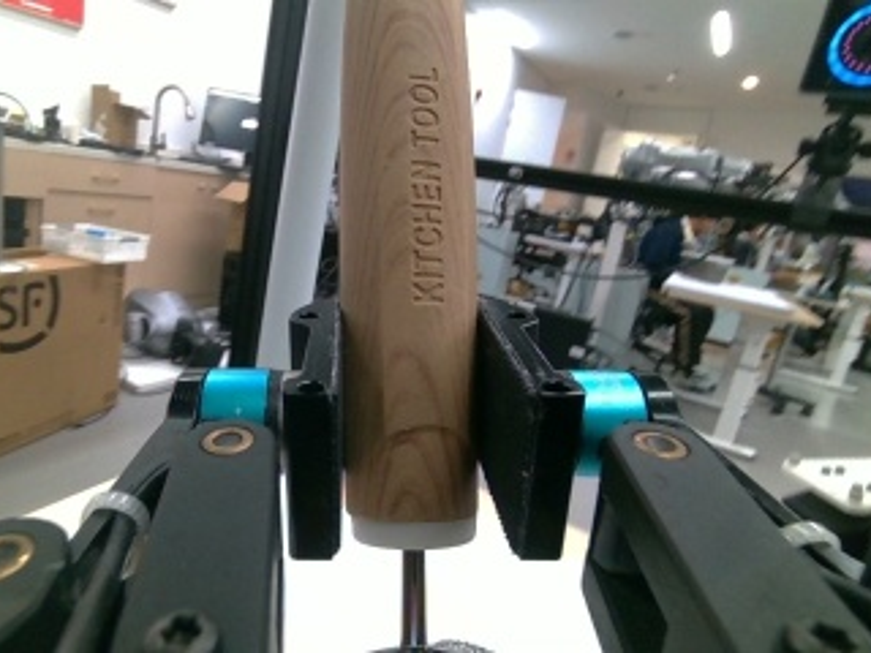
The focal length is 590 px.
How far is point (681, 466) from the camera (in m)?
0.067
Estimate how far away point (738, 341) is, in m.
2.784
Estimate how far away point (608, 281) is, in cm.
315.3
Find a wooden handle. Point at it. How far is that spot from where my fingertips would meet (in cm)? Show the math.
Where the fingertips would meet: at (401, 365), depth ≈ 11.4 cm
Wooden handle: at (404, 140), depth ≈ 9.7 cm
Ahead = object depth − fingertip depth = 9.7 − 11.4 = -1.7 cm
Right of the fingertips ≈ -0.1 cm
Down from the fingertips ≈ -3.8 cm
Straight-line distance = √(ahead² + right² + down²) = √((-1.7)² + (-0.1)² + (-3.8)²) = 4.2 cm
